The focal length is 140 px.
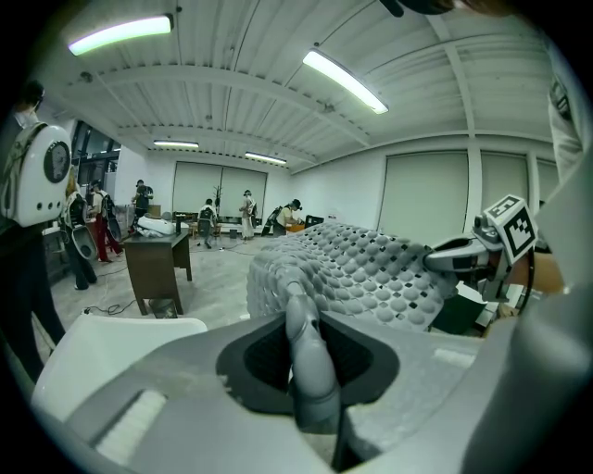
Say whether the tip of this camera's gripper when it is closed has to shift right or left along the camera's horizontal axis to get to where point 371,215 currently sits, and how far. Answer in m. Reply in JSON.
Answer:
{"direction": "right", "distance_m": 1.415}

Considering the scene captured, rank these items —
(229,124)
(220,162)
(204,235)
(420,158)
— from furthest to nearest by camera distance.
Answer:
(220,162), (204,235), (229,124), (420,158)

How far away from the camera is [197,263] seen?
7.218 ft

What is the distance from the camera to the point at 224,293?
5.083ft

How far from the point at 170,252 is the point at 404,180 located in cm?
343.6

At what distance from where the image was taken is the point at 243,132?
8.805 ft

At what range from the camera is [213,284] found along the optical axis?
1695mm

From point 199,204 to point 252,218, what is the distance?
1.919 meters

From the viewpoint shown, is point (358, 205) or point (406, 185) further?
point (358, 205)

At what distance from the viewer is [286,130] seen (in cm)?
257.7

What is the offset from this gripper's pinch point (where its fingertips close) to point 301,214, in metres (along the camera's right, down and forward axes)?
(0.028, -0.938, 4.675)

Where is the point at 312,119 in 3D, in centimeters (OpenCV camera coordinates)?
(22.4, -221.9, 210.7)

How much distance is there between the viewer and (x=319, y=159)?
12.046ft

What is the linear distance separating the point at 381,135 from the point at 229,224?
200.89 inches

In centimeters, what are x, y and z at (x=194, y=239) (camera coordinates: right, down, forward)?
(-322.4, -1.4, 363.9)

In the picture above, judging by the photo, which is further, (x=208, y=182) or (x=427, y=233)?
(x=208, y=182)

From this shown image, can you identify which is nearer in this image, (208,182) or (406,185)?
(406,185)

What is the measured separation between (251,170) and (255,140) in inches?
61.64

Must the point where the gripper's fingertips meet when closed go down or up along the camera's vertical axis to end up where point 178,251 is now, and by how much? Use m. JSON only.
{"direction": "down", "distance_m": 0.099}

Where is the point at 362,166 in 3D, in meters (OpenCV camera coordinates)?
(1.371, -1.629, 2.728)

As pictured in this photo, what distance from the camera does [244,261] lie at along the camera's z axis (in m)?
2.657

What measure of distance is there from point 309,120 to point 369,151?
4.648 ft

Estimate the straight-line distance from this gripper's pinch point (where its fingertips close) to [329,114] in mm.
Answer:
2625

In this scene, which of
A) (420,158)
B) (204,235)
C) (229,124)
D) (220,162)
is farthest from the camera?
(220,162)

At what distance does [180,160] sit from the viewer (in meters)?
3.243

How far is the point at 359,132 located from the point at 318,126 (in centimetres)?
81.1

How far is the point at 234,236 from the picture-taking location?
4.425m
